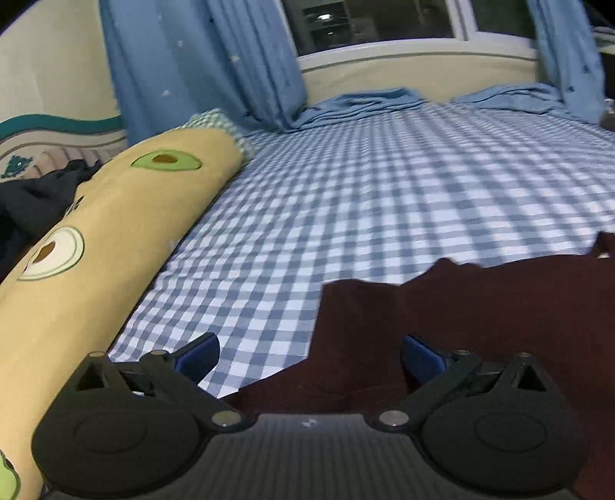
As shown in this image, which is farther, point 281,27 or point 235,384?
point 281,27

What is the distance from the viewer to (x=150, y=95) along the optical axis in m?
1.036

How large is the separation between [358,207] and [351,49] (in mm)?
1000

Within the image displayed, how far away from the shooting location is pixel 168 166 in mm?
459

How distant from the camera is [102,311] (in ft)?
0.855

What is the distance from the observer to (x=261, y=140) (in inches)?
39.28

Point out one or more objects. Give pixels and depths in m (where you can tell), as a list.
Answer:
- bed (365, 192): 0.408 m
- dark maroon garment (461, 327)
- yellow avocado-print bolster (108, 239): 0.305 m

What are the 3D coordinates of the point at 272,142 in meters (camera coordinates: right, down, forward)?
(-0.130, -0.432, 0.924)

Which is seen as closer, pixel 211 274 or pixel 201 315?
pixel 201 315

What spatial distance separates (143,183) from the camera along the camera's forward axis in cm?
39.8

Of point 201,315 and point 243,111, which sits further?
point 243,111

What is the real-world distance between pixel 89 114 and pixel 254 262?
4.246ft

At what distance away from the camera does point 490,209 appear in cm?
29.6

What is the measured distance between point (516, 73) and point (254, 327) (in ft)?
4.737

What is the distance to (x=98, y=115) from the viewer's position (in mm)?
925

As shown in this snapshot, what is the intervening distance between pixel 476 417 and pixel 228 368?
0.201 m

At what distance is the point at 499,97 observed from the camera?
2.624ft

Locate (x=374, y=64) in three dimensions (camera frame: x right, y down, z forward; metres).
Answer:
(0.268, -0.842, 0.951)
